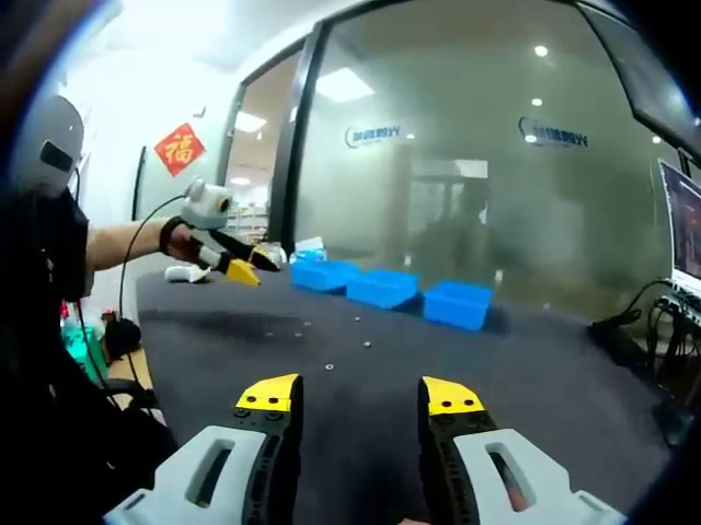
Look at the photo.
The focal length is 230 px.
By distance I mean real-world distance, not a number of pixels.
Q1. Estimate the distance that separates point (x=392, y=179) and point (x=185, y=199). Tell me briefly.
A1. Estimated: 64.4 cm.

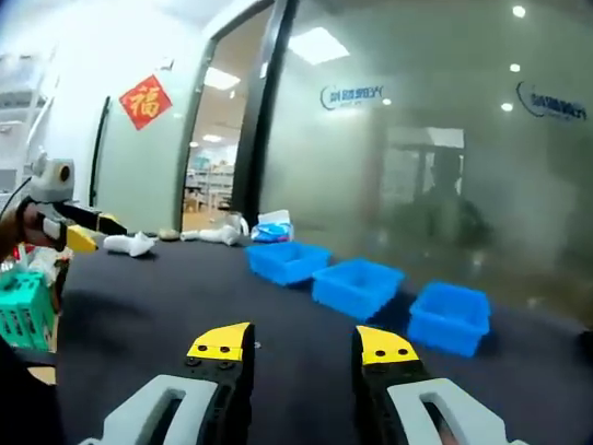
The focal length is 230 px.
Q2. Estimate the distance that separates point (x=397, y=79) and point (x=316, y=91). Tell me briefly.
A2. Estimated: 31.4 cm.

